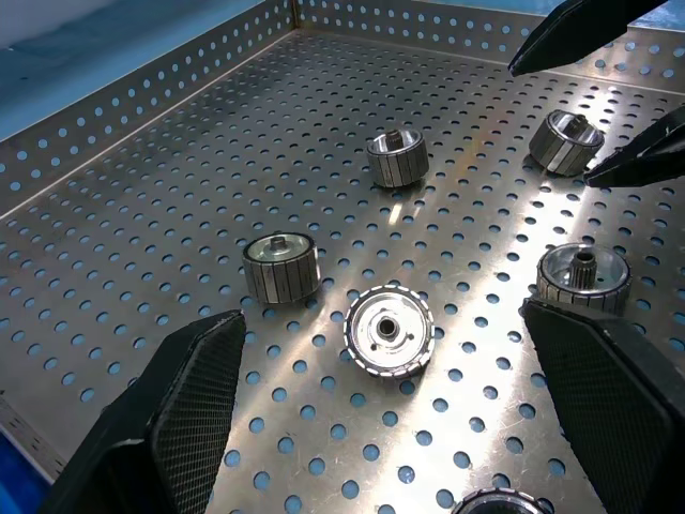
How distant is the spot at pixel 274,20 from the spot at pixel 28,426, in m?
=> 0.462
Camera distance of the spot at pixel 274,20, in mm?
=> 483
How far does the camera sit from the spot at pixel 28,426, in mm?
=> 199
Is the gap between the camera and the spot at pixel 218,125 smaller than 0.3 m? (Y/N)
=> N.
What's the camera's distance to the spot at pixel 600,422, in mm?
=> 73
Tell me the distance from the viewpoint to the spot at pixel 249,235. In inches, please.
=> 11.1
